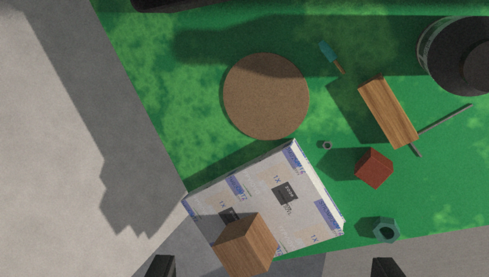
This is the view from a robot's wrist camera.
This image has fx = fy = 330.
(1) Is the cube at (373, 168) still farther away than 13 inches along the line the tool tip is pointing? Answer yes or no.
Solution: no
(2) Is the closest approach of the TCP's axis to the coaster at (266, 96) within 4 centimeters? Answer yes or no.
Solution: yes
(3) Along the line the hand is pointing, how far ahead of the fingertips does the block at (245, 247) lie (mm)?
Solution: 216 millimeters
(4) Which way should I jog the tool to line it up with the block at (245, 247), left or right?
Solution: left
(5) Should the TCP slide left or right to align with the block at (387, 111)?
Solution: right
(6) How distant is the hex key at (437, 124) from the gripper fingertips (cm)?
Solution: 28.2 centimeters
